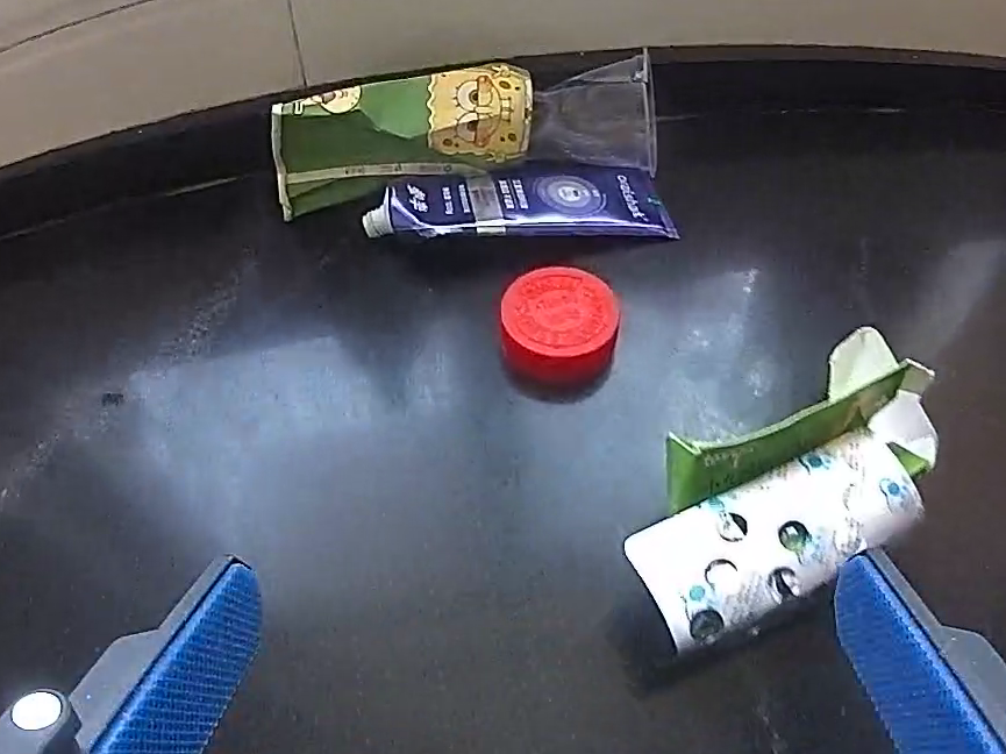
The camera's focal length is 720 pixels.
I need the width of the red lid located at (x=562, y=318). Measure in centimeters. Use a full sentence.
Measured across, the red lid located at (x=562, y=318) comes to 4.9 cm.
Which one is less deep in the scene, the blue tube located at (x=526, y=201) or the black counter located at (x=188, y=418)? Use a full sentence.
Depth-wise, of the blue tube located at (x=526, y=201) and the black counter located at (x=188, y=418), the nearer is the black counter.
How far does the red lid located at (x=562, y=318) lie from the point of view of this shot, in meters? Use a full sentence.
From the viewpoint of this photo, the red lid located at (x=562, y=318) is 0.290 m away.
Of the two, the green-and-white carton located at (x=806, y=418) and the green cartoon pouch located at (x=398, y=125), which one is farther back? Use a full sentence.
Comparing how far the green-and-white carton located at (x=806, y=418) and the green cartoon pouch located at (x=398, y=125) are from the camera, the farther is the green cartoon pouch.
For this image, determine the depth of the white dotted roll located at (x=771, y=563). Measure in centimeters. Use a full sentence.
Measured from the camera, the white dotted roll located at (x=771, y=563) is 20.6 cm away.
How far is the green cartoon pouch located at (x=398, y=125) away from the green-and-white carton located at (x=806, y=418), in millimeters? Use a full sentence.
The segment joining the green cartoon pouch located at (x=398, y=125) and the green-and-white carton located at (x=806, y=418) has a length of 223 mm.
